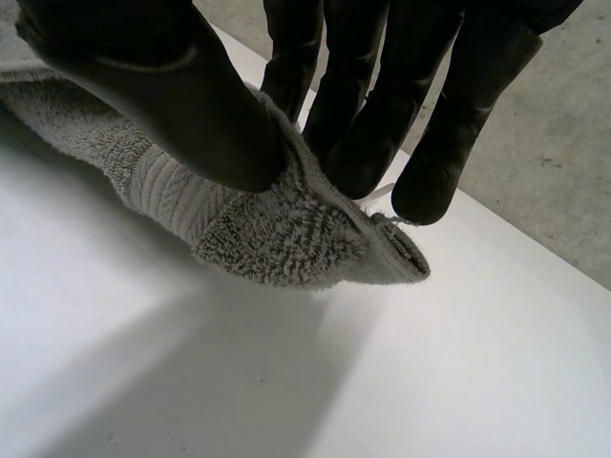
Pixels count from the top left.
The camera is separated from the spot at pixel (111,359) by 15.0 cm.
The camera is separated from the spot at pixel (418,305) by 27.7 cm.
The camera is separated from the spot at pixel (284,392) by 17.3 cm.
